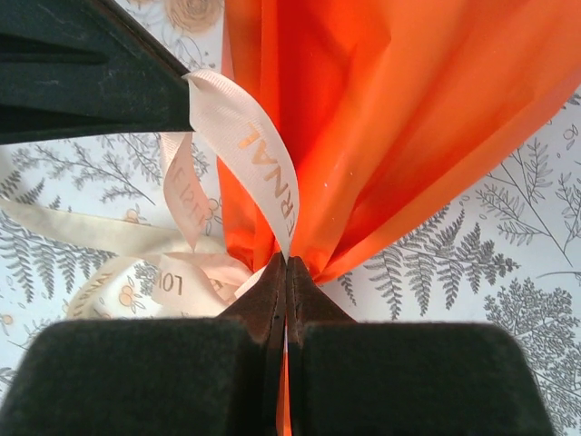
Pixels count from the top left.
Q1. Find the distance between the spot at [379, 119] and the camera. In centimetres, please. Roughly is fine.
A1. 15

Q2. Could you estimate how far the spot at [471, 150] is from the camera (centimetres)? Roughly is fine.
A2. 17

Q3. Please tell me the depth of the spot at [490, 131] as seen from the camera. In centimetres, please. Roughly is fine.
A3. 17

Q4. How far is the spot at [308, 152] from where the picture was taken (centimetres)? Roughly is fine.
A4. 18

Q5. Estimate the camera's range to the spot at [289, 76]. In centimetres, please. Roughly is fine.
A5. 18

